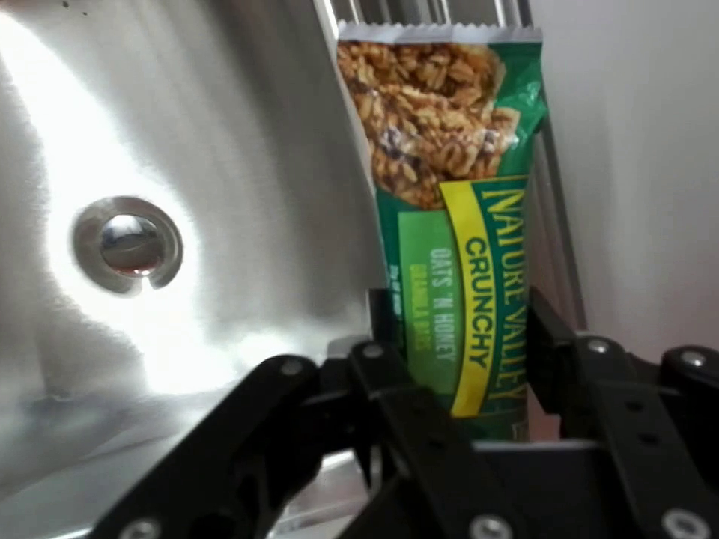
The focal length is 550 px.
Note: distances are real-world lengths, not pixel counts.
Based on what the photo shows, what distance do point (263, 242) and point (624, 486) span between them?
0.245m

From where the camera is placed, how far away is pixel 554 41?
22.6 centimetres

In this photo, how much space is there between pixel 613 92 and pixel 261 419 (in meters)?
0.210

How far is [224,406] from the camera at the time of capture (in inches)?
4.20

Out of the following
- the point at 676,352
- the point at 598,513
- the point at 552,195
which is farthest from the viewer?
the point at 552,195

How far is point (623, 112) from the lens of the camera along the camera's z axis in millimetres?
238

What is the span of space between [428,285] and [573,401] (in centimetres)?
4.5

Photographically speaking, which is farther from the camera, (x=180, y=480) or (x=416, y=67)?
(x=416, y=67)

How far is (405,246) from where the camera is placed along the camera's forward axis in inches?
5.68

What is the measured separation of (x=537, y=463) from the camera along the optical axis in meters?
0.094

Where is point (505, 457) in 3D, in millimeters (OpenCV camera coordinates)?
(25, 32, 95)

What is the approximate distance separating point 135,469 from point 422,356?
0.231m

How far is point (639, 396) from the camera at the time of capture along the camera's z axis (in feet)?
0.332

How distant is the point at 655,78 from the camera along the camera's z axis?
0.233 metres

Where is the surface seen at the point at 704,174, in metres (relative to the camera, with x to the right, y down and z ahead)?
(0.155, -0.043, 0.250)

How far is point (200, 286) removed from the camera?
313mm

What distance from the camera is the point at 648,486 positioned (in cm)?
7.7

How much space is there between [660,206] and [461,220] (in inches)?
6.30

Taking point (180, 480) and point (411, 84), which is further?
point (411, 84)

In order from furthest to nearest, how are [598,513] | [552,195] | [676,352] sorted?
[552,195]
[676,352]
[598,513]

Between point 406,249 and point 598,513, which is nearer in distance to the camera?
point 598,513

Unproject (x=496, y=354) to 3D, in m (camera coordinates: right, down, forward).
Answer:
(0.037, 0.023, 0.147)

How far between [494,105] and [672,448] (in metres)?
0.089
